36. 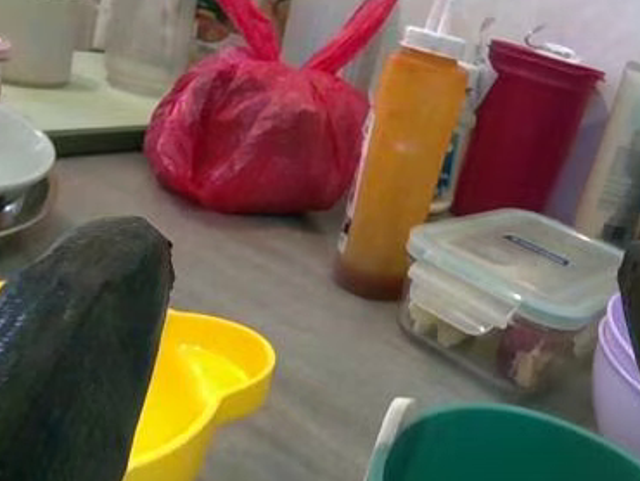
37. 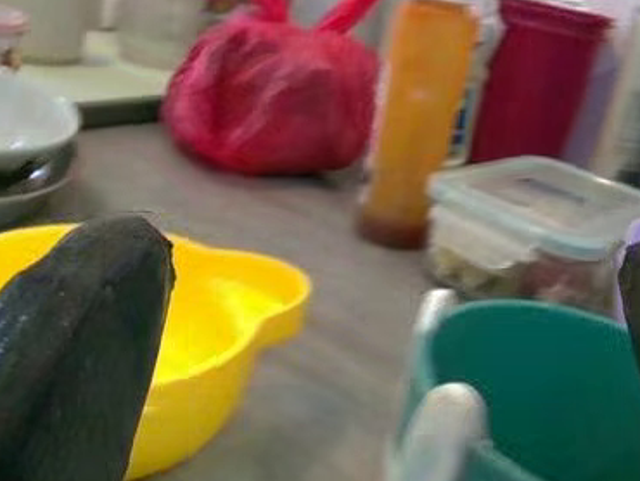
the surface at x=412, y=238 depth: 18.1 in
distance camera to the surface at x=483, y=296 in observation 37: 15.8 in
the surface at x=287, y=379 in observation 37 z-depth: 12.0 in
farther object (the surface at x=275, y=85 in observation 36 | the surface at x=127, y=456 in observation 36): the surface at x=275, y=85 in observation 36
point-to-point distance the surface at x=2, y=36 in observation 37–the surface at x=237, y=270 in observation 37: 13.6 in
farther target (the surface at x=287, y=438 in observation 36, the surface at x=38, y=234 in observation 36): the surface at x=38, y=234 in observation 36
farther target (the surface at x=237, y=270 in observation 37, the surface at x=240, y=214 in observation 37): the surface at x=240, y=214 in observation 37
